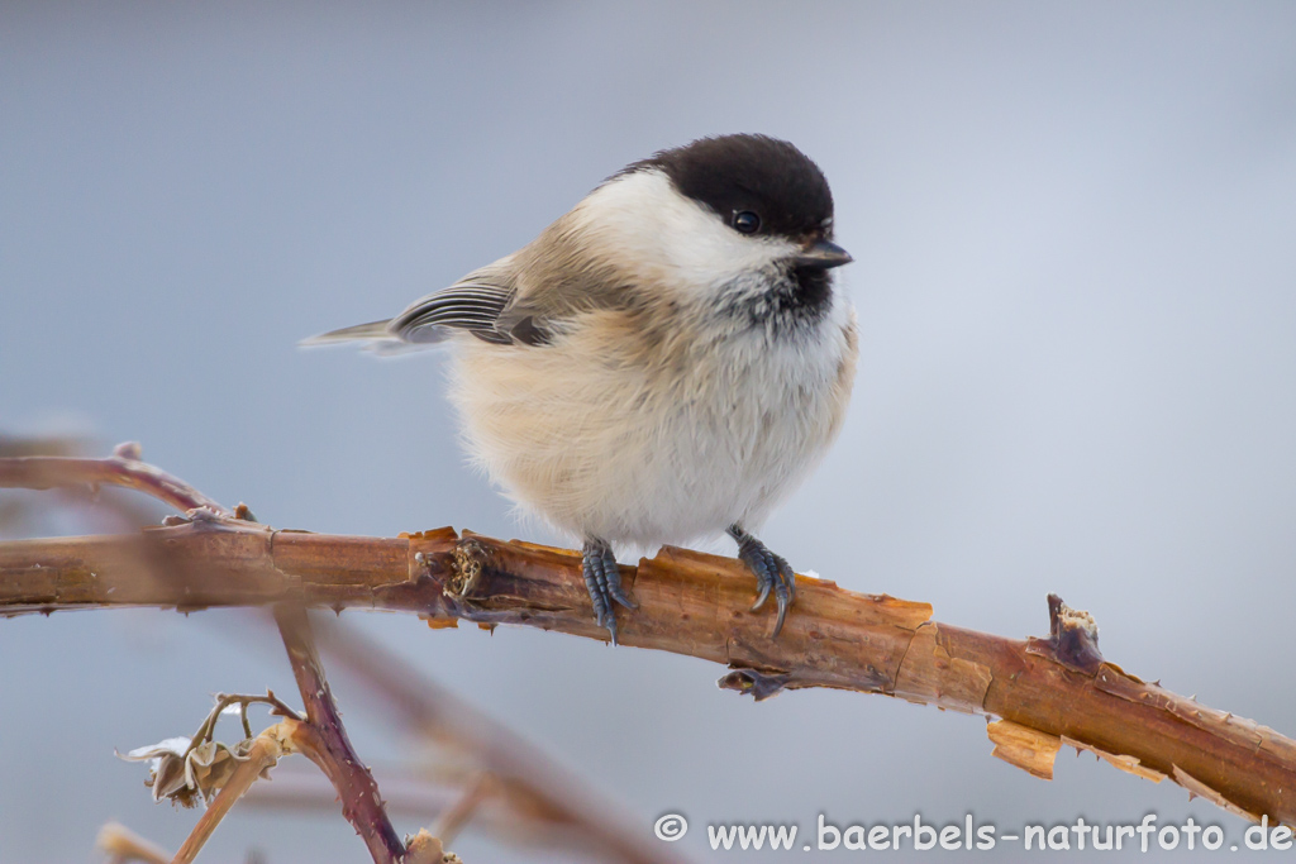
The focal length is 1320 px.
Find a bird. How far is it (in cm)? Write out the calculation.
Location: (653, 356)
Edges: (505, 491), (832, 200)
Apparent size = √((832 - 505)² + (491 - 200)²) = 438 px
Real size ≈ 5.4 cm
Depth = focal length · real size / apparent size = 1320 · 5.4 / 438 = 16.3 cm
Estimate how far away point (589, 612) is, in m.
0.151
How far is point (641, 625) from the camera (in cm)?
15.3
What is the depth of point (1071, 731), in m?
0.138
